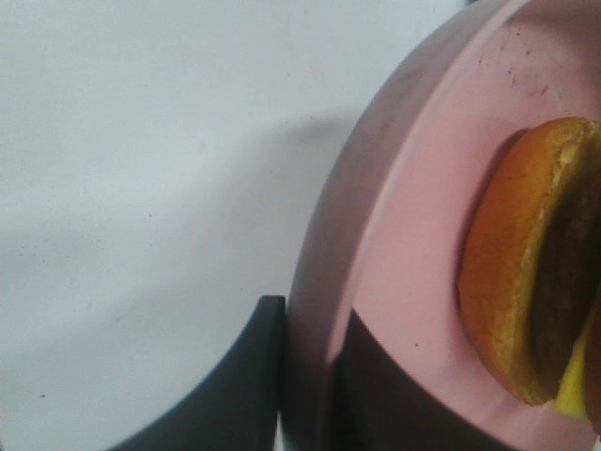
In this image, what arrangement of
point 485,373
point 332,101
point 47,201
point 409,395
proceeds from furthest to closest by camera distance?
point 332,101 → point 47,201 → point 485,373 → point 409,395

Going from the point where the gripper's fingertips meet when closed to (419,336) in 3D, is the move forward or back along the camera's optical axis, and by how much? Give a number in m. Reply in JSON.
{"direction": "forward", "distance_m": 0.030}

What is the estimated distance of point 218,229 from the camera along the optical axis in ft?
0.83

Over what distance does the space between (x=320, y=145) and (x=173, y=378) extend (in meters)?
0.16

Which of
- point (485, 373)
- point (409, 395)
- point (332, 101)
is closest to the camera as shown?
point (409, 395)

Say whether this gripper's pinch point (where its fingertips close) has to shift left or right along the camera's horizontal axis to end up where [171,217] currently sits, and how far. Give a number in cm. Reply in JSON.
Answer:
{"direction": "left", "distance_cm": 6.5}

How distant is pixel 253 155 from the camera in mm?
259

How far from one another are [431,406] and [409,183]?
0.08m

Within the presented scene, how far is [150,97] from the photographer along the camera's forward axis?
221 millimetres

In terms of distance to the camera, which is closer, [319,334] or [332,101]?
[319,334]

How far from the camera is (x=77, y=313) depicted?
213 mm

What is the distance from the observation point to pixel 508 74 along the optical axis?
0.485ft

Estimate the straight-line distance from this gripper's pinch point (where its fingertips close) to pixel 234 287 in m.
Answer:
0.15

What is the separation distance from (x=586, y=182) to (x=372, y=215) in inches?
3.84

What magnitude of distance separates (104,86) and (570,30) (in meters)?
0.18

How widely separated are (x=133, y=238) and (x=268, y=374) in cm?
16.1

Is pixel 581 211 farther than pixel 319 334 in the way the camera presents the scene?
Yes

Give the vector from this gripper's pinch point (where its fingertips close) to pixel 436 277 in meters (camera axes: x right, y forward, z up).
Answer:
(0.044, 0.033, 0.008)

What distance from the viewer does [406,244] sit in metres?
0.14

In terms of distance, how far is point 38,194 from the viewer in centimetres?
19.7

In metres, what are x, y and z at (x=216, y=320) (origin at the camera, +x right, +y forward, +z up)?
(-0.046, 0.259, -0.063)

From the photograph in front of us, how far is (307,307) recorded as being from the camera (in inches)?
3.62

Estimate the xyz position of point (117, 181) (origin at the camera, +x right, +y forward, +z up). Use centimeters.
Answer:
(-8.4, 21.6, 1.2)

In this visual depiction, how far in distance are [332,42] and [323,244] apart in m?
0.22

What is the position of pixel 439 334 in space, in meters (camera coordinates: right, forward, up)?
(0.046, 0.157, -0.042)

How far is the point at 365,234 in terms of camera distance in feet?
0.28
